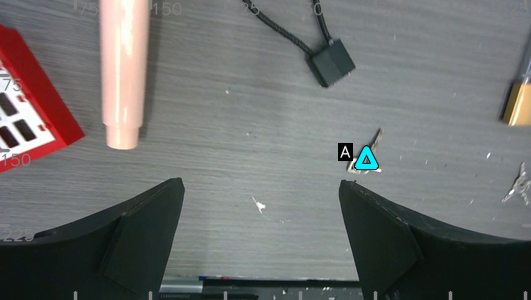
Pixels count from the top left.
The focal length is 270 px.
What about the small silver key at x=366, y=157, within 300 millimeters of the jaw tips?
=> Yes
